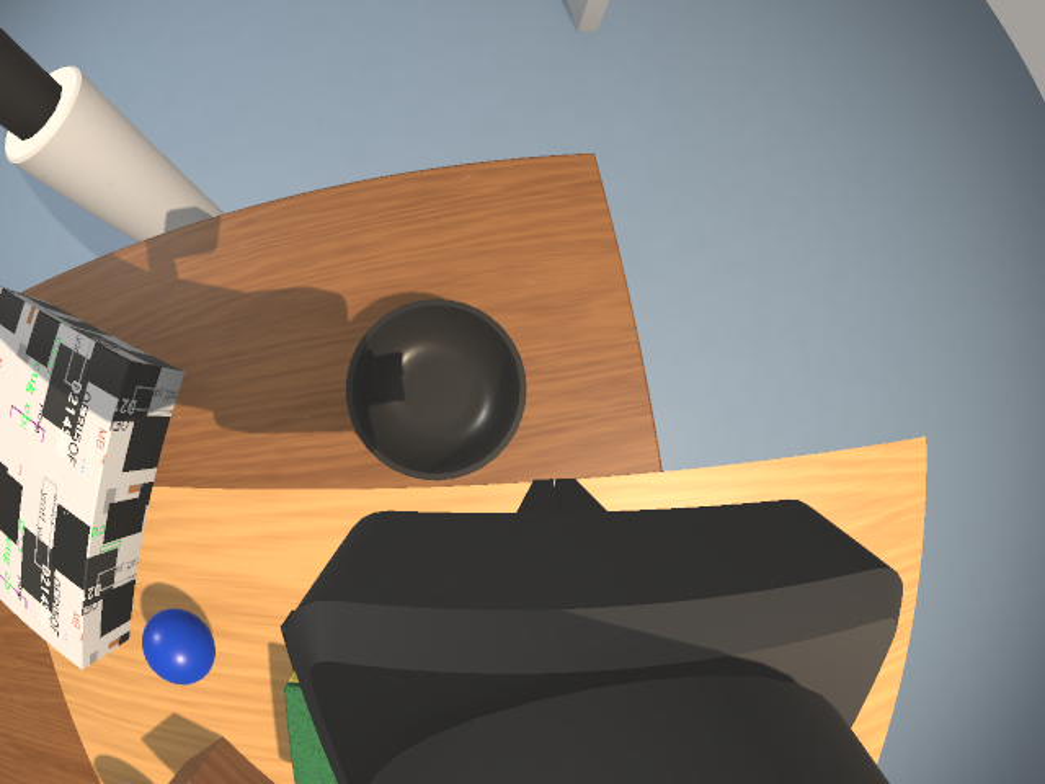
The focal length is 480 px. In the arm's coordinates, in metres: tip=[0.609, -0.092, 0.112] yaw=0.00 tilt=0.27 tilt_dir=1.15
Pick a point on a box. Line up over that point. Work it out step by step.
Box: at (75, 472)
Where the gripper would land: (512, 466)
Offset right in the picture ≈ -0.217 m
Offset up in the picture ≈ -0.007 m
Picture right, in the arm's axes = (cos(yaw), sin(yaw)) = (cos(0.00), sin(0.00)) = (1.000, 0.000)
Picture up, in the arm's axes = (-sin(yaw), cos(yaw)) = (0.000, 1.000)
Move = offset right · picture right + offset up · picture up = -0.217 · (1.000, 0.000) + (-0.007) · (0.000, 1.000) = (-0.217, -0.007) m
New position = tip + move = (0.609, -0.092) + (-0.217, -0.007) = (0.392, -0.099) m
Length of the move = √((-0.217)² + (-0.007)²) = 0.217 m
Already lined up (within 0.02 m)? 0.217 ≥ 0.02, so no
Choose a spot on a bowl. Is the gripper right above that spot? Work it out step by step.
Bowl: at (436, 389)
Where the gripper would land: (512, 466)
Offset right in the picture ≈ -0.037 m
Offset up in the picture ≈ 0.037 m
Picture right, in the arm's axes = (cos(yaw), sin(yaw)) = (cos(0.00), sin(0.00)) = (1.000, 0.000)
Picture up, in the arm's axes = (-sin(yaw), cos(yaw)) = (0.000, 1.000)
Move = offset right · picture right + offset up · picture up = -0.037 · (1.000, 0.000) + 0.037 · (0.000, 1.000) = (-0.037, 0.037) m
New position = tip + move = (0.609, -0.092) + (-0.037, 0.037) = (0.572, -0.055) m
Length of the move = √((-0.037)² + 0.037²) = 0.052 m
Lined up (within 0.02 m)? 0.052 ≥ 0.02, so no
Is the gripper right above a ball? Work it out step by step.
Ball: at (178, 645)
Where the gripper would land: (512, 466)
Offset right in the picture ≈ -0.172 m
Offset up in the picture ≈ -0.093 m
Picture right, in the arm's axes = (cos(yaw), sin(yaw)) = (cos(0.00), sin(0.00)) = (1.000, 0.000)
Picture up, in the arm's axes = (-sin(yaw), cos(yaw)) = (0.000, 1.000)
Move = offset right · picture right + offset up · picture up = -0.172 · (1.000, 0.000) + (-0.093) · (0.000, 1.000) = (-0.172, -0.093) m
New position = tip + move = (0.609, -0.092) + (-0.172, -0.093) = (0.437, -0.185) m
Length of the move = √((-0.172)² + (-0.093)²) = 0.196 m
Lined up (within 0.02 m)? 0.196 ≥ 0.02, so no
